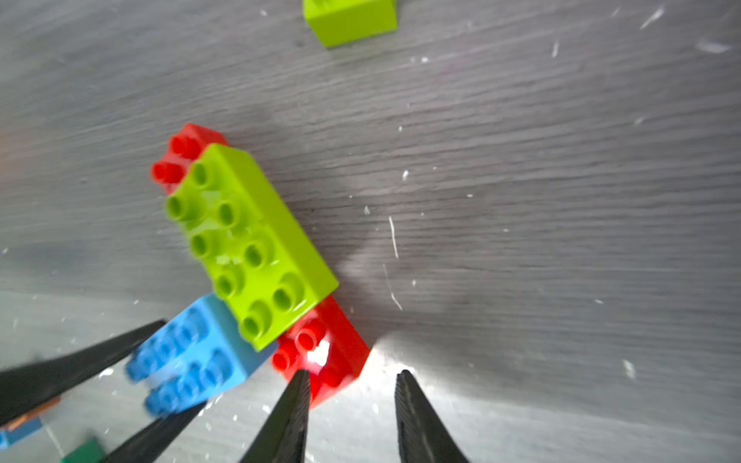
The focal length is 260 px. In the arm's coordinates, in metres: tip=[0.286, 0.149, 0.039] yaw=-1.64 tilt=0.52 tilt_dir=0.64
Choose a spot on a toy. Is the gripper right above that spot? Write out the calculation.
Toy: at (271, 275)
Going straight down, the gripper lands at: (368, 364)
Gap right in the picture ≈ -0.029 m
Gap up in the picture ≈ 0.036 m
Picture right, in the arm's axes = (cos(yaw), sin(yaw)) = (cos(-1.64), sin(-1.64)) = (-0.069, -0.998)
Picture up, in the arm's axes = (-sin(yaw), cos(yaw)) = (0.998, -0.069)
Move = gap right · picture right + gap up · picture up = -0.029 · (-0.069, -0.998) + 0.036 · (0.998, -0.069) = (0.038, 0.026) m
New position = tip + move = (0.286, 0.149) + (0.038, 0.026) = (0.324, 0.175) m
Distance to move = √(0.038² + 0.026²) = 0.046 m
Lined up (within 0.02 m)? 0.046 ≥ 0.02, so no
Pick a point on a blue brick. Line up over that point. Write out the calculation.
Blue brick: at (197, 359)
Going straight down, the gripper lands at: (368, 364)
Gap right in the picture ≈ -0.061 m
Gap up in the picture ≈ 0.003 m
Picture right, in the arm's axes = (cos(yaw), sin(yaw)) = (cos(-1.64), sin(-1.64)) = (-0.069, -0.998)
Picture up, in the arm's axes = (-sin(yaw), cos(yaw)) = (0.998, -0.069)
Move = gap right · picture right + gap up · picture up = -0.061 · (-0.069, -0.998) + 0.003 · (0.998, -0.069) = (0.007, 0.061) m
New position = tip + move = (0.286, 0.149) + (0.007, 0.061) = (0.293, 0.210) m
Distance to move = √(0.007² + 0.061²) = 0.061 m
Lined up before the move (within 0.02 m)? 0.061 ≥ 0.02, so no
